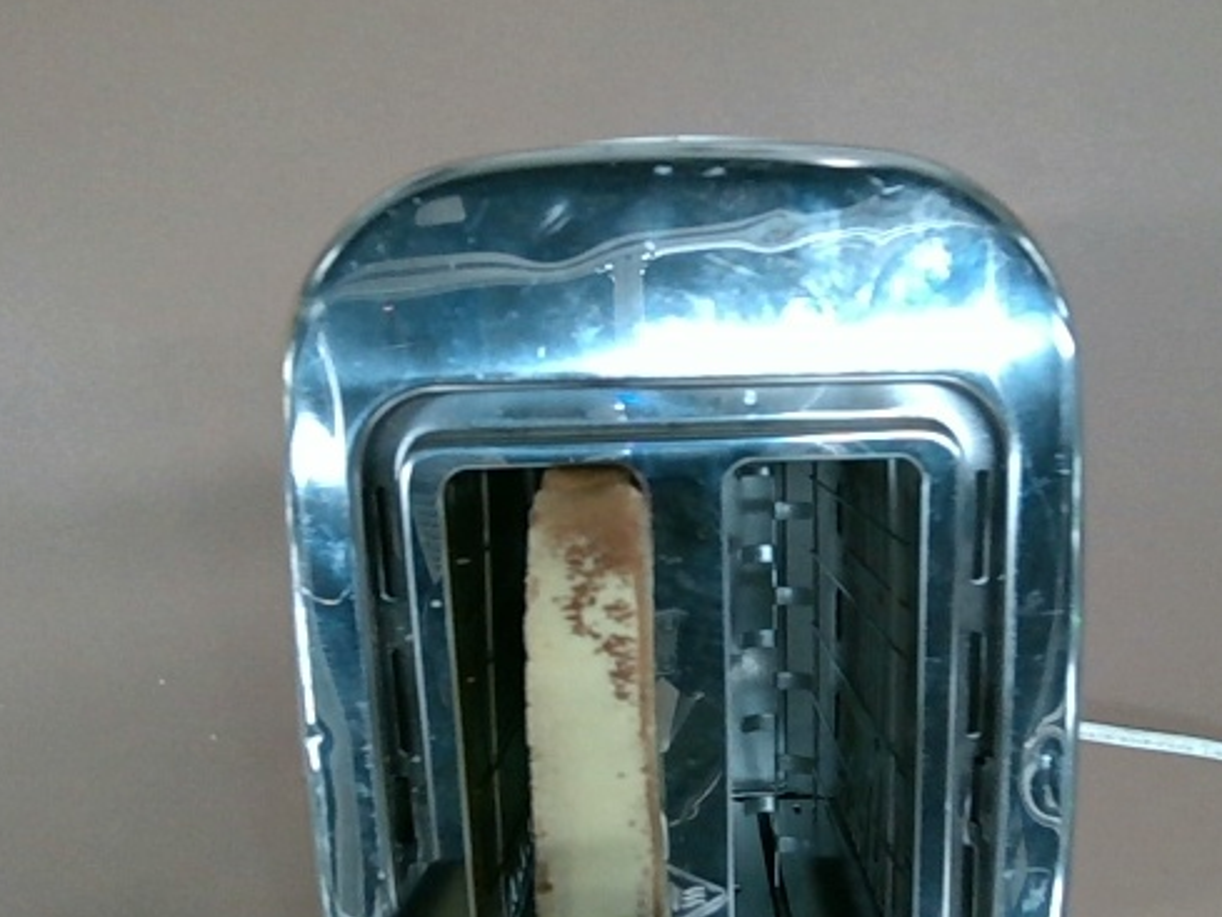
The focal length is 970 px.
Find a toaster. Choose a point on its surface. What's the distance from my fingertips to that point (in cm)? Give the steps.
Where the fingertips would meet: at (636, 903), depth ≈ 16.4 cm
Toaster: at (813, 341), depth ≈ 17.0 cm
Ahead = object depth − fingertip depth = 17.0 − 16.4 = 0.6 cm
Right of the fingertips ≈ 3.1 cm
Down from the fingertips ≈ -9.7 cm
Straight-line distance = √(ahead² + right² + down²) = √(0.6² + 3.1² + (-9.7)²) = 10.2 cm
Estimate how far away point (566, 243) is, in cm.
16.6
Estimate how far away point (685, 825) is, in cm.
18.7
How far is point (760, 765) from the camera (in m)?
0.32
